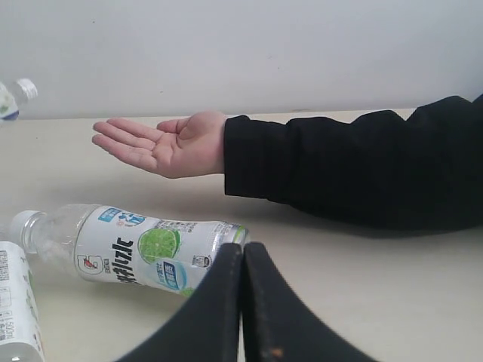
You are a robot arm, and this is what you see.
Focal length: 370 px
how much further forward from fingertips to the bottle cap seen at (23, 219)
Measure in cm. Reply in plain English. The gripper's remaining advance to be level with the bottle cap seen at (23, 219) is 21.3 cm.
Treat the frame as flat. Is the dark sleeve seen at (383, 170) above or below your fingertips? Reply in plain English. The dark sleeve seen at (383, 170) appears above the fingertips in the frame.
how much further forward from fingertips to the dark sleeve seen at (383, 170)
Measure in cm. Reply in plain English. The gripper's remaining advance to be level with the dark sleeve seen at (383, 170) is 21.8 cm.
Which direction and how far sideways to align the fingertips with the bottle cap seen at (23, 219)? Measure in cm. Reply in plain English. To line the gripper up with the bottle cap seen at (23, 219), it needs to move 20.2 cm to the left.
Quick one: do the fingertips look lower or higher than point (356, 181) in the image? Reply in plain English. The fingertips are lower in the image.
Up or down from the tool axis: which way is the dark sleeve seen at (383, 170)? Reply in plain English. In the gripper frame, pointing straight at the dark sleeve seen at (383, 170) requires the gripper to move down.
